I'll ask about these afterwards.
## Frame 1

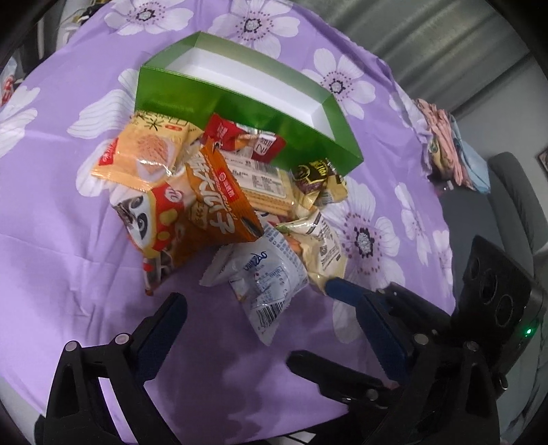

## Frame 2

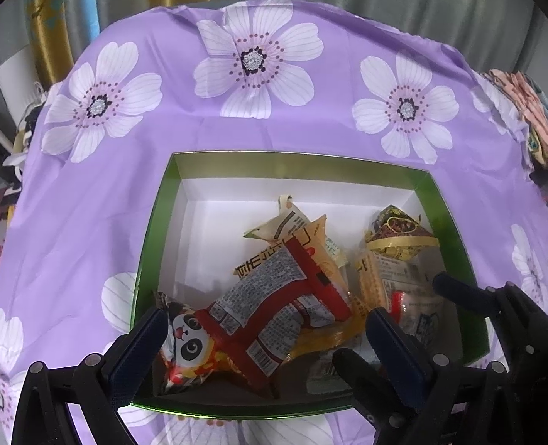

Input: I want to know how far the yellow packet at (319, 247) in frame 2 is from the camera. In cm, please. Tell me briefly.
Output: Roughly 15.6 cm.
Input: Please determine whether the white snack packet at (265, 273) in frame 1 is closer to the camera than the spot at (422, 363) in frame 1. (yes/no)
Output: no
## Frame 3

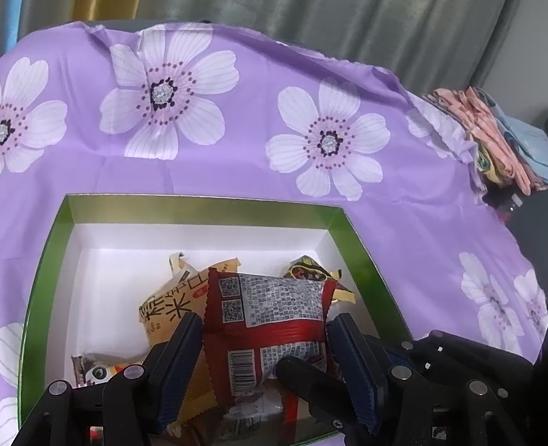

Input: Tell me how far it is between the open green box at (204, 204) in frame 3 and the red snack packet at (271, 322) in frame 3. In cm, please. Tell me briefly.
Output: That's roughly 14.6 cm.
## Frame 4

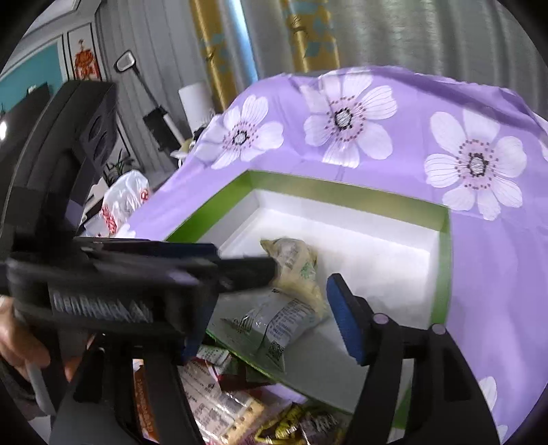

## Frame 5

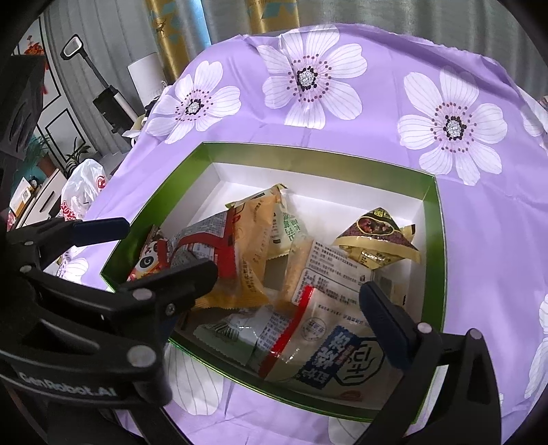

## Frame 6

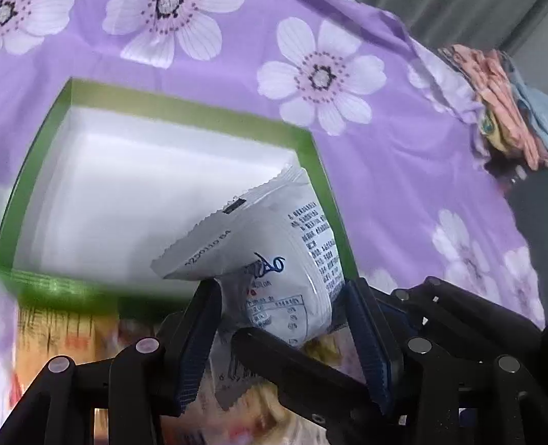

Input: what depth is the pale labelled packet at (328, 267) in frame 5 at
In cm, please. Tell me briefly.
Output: It's roughly 14.7 cm from the lens.
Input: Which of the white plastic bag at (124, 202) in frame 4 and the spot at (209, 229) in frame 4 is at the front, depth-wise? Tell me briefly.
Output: The spot at (209, 229) in frame 4 is in front.
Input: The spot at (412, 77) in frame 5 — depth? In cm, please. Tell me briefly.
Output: It's about 24.9 cm away.
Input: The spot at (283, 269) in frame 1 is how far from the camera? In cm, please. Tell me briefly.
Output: It's roughly 13.9 cm from the lens.
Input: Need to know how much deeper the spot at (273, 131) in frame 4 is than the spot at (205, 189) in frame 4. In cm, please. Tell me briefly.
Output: Depth difference is 9.0 cm.
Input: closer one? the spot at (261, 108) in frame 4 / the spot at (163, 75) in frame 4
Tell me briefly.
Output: The spot at (261, 108) in frame 4 is nearer the lens.
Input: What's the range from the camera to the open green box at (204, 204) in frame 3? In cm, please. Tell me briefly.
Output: Somewhere near 23.9 cm.
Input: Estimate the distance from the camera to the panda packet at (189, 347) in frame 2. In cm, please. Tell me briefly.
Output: Its depth is about 12.6 cm.
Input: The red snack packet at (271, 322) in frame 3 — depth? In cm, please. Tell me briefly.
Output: 12.2 cm or so.
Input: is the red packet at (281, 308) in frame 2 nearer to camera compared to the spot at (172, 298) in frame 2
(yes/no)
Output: yes
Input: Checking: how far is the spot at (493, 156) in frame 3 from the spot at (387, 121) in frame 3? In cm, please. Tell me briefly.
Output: Straight line: 35.2 cm.
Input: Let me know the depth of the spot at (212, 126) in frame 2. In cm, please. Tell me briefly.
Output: The spot at (212, 126) in frame 2 sits about 33.9 cm away.
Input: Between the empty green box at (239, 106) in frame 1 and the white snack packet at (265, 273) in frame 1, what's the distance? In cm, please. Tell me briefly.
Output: The distance is about 15.4 cm.
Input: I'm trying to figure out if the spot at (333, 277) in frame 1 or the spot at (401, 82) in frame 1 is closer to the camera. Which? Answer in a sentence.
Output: The spot at (333, 277) in frame 1 is closer to the camera.
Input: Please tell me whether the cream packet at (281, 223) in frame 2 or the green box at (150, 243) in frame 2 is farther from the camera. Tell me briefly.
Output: The cream packet is further away.
